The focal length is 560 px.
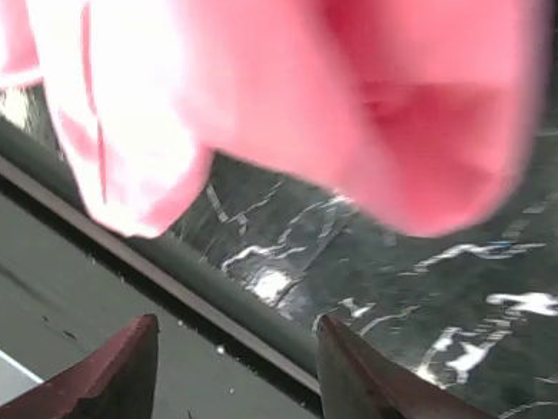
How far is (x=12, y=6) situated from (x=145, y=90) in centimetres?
4.2

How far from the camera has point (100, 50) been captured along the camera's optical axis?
152 millimetres

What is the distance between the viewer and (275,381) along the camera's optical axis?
284 millimetres

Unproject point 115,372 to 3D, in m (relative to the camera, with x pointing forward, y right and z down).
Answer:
(0.098, -0.030, 0.030)

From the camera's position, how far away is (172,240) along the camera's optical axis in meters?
0.26

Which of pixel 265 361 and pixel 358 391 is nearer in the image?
pixel 358 391

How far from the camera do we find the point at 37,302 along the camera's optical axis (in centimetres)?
30.9

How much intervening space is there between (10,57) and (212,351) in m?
0.18

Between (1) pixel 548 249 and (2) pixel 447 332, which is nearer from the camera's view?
(1) pixel 548 249

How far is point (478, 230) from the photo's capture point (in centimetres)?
21.1

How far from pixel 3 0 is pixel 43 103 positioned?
3.97 inches

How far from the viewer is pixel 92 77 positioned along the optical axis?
0.521ft

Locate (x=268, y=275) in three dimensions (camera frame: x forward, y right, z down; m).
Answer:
(0.251, -0.005, 0.030)

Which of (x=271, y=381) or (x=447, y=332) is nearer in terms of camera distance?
(x=447, y=332)

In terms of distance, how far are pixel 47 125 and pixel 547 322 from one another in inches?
8.89

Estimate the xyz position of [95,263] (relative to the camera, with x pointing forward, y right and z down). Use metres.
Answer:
(0.282, -0.095, 0.028)

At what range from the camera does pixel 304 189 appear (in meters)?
0.23

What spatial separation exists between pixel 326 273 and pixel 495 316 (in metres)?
0.07

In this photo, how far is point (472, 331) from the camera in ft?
0.76

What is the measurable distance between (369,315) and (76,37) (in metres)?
0.16

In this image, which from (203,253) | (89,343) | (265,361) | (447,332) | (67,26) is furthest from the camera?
(89,343)

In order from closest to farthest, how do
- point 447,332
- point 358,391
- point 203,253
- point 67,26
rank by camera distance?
point 358,391
point 67,26
point 447,332
point 203,253

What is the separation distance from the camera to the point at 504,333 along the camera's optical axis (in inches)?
8.96
